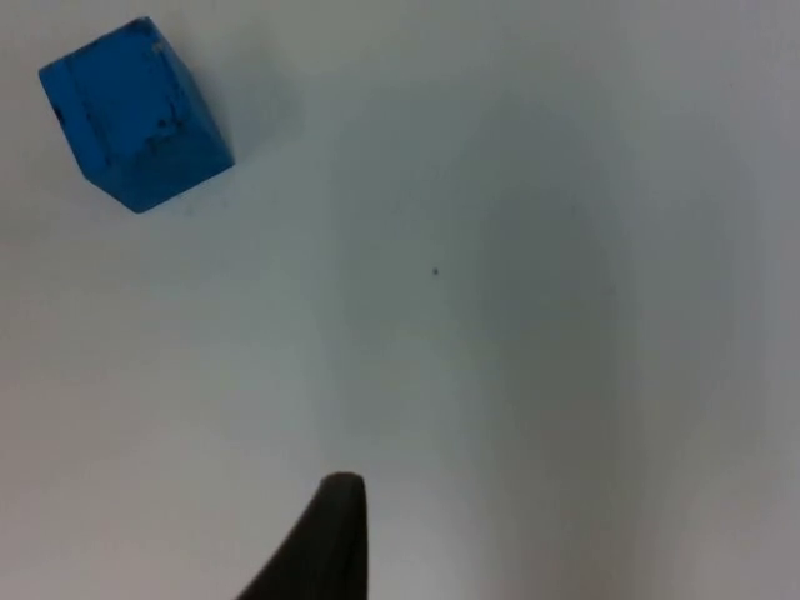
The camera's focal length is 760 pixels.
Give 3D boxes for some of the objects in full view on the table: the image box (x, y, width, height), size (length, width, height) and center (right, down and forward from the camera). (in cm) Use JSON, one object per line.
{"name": "blue cube block", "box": [40, 18, 194, 194], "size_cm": [5.1, 5.0, 5.2], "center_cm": [-10.4, -7.3, 32.0]}

